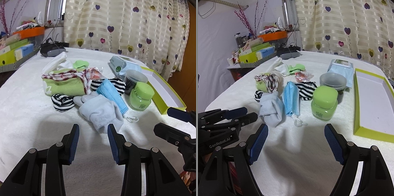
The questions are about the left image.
- the spot at pixel (107, 59)-the spot at pixel (137, 48) closer to camera: The spot at pixel (107, 59)
- the spot at pixel (159, 114) depth from viewpoint: 22.7 cm
- the green jar @ (141, 96) z-depth: 19.3 cm
